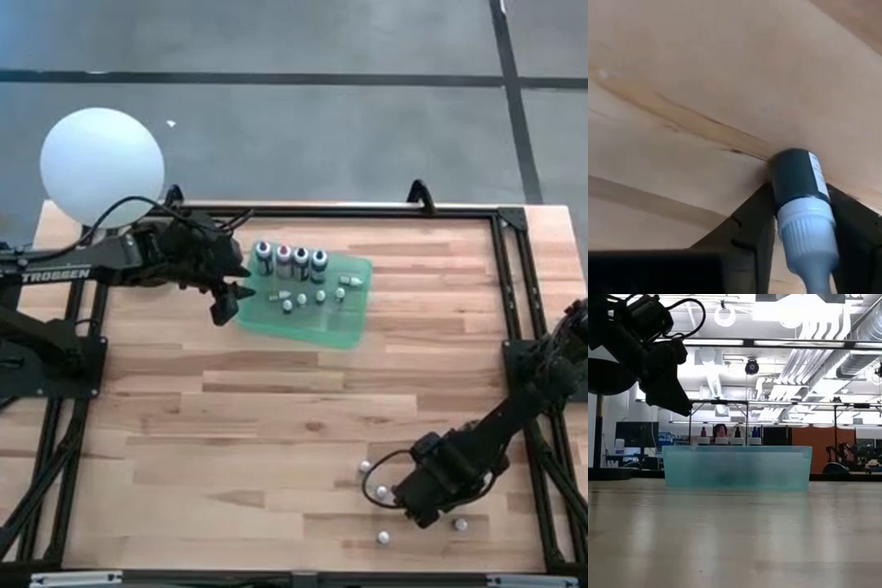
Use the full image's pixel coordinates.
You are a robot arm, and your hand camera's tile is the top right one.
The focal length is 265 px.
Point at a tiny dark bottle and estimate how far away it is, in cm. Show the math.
Location: (799, 176)
Endpoints: (778, 226), (833, 217)
Size in pixels = sqrt((833 - 778)^2 + (226 - 217)^2) = 56 px
Real size ≈ 1.7 cm
Distance from the camera = focal length * real size / size in pixels = 265 * 1.7 / 56 = 8.0 cm
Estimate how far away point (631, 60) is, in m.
0.072
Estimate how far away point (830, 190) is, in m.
0.095
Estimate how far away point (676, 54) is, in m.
0.073
